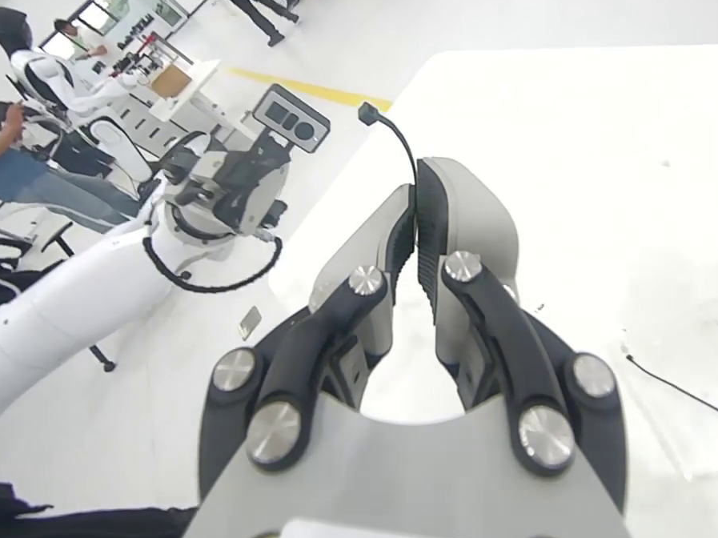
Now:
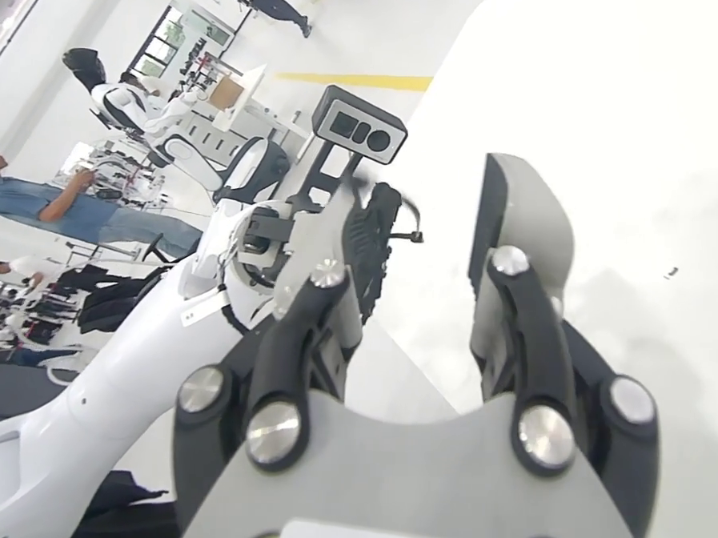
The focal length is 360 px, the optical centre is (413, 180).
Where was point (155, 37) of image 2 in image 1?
[94, 3]
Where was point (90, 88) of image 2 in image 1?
[10, 52]
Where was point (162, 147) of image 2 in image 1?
[86, 128]
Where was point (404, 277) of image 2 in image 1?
hidden
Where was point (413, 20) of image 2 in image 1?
[377, 42]
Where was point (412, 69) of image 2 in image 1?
[370, 89]
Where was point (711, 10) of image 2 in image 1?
[595, 109]
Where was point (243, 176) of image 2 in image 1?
hidden
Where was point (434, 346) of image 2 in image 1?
hidden
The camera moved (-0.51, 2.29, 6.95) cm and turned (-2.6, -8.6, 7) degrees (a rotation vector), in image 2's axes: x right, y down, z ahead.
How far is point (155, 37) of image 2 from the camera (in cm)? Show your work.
In image 1: (94, 3)
Lens distortion: small
Corrected for the turn = (94, 3) rotated by (2.6, 8.6, -7) degrees = (157, 38)
Disparity in x = 157 − 155 = 2 px, too small to triangulate
Depth by eye ≈ 500.5 cm
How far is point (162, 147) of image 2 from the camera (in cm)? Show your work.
In image 1: (86, 128)
Lens distortion: small
Corrected for the turn = (86, 128) rotated by (2.6, 8.6, -7) degrees = (168, 151)
Disparity in x = 168 − 162 = 6 px, too small to triangulate
Depth by eye ≈ 258.9 cm
